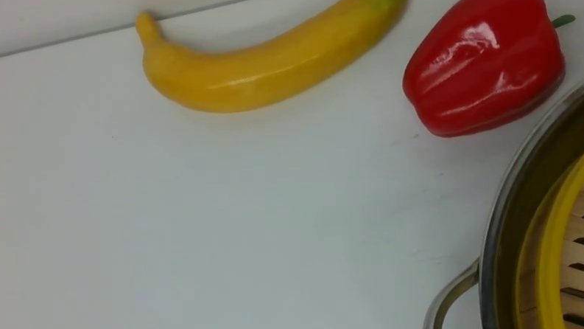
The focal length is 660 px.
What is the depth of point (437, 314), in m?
0.325
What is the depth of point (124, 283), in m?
0.435
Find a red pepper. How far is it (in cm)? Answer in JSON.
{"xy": [483, 73], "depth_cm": 36.8}
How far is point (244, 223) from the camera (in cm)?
43.1
